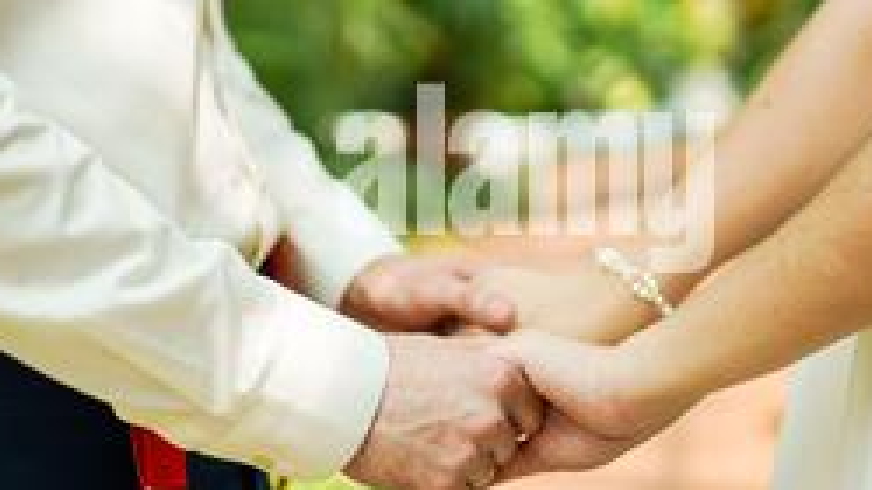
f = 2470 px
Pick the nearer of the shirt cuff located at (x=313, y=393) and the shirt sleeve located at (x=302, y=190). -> shirt cuff
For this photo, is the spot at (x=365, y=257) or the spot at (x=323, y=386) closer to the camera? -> spot at (x=323, y=386)
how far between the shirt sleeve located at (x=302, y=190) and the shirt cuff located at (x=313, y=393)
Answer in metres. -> 0.34
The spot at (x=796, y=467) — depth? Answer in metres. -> 1.65
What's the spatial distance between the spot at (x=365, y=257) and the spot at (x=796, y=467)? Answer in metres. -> 0.42
